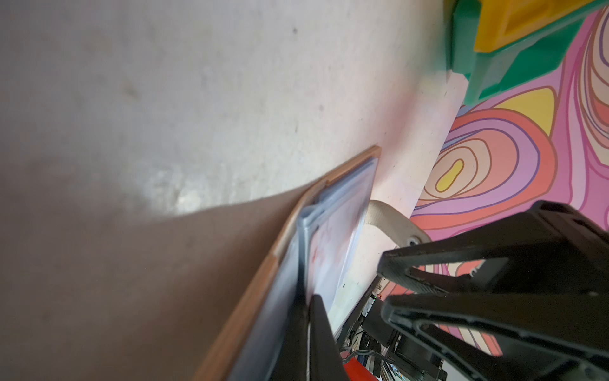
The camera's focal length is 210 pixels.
(1) Does the surface at column 195, row 79 appear deeper in the image than the surface at column 463, row 352?
Solution: No
(2) Does the surface at column 500, row 252 appear deeper in the image than the surface at column 196, row 317?
Solution: Yes
(3) Does the surface at column 391, row 352 appear deeper in the image than the surface at column 517, row 302?
Solution: Yes
(4) Report the depth value at the surface at column 316, row 342. Give it in cm.
Solution: Roughly 6.8 centimeters from the viewpoint.
(5) Estimate the distance that separates the surface at column 463, row 352 and the surface at column 316, row 342. Give it in cm.
Solution: Approximately 9.1 centimeters.
